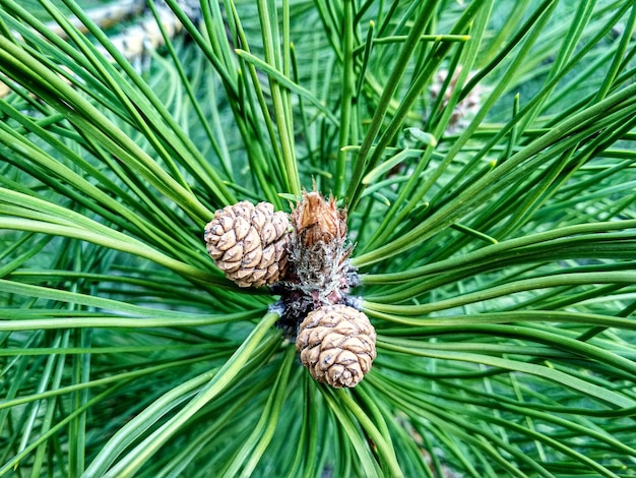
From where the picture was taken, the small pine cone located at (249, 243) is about 0.199 metres away.
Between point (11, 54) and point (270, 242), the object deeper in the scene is point (270, 242).
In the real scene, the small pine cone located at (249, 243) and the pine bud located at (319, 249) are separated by 0.016 metres, point to point.
